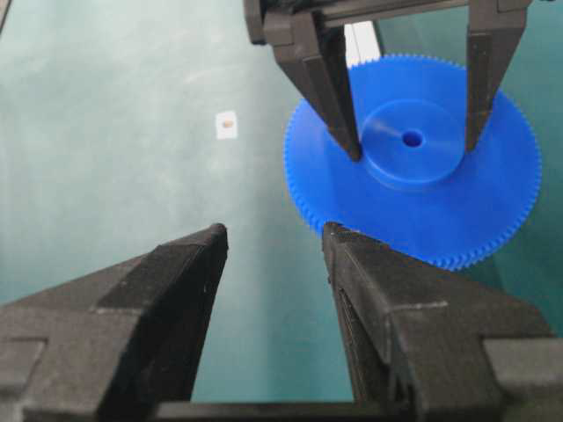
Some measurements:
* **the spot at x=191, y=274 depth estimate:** 11.9 cm.
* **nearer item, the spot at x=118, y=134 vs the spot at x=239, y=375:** The spot at x=239, y=375.
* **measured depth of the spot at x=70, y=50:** 57.1 cm.
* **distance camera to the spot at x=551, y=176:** 41.2 cm.
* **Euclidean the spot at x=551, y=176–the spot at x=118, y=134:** 35.0 cm.
